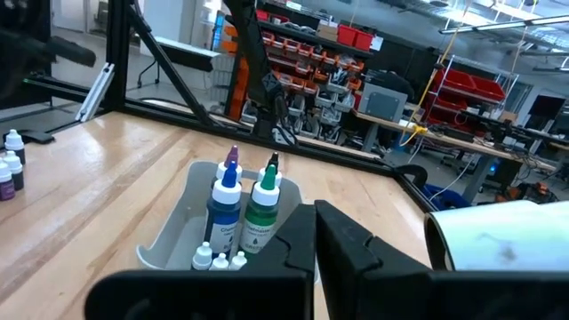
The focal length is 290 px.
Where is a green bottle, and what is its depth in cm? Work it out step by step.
Position in the image: (262, 213)
Endpoints: (248, 201), (277, 206)
Span in the image = sqrt((277 - 248)^2 + (206 - 201)^2) = 29 px
Physical span: about 3.1 cm
Depth = focal length * physical span / span in the image = 290 * 3.1 / 29 = 31.0 cm
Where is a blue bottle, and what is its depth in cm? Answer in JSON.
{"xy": [224, 212], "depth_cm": 28.3}
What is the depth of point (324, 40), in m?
2.13
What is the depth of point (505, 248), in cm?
25.7
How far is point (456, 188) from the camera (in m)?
3.27
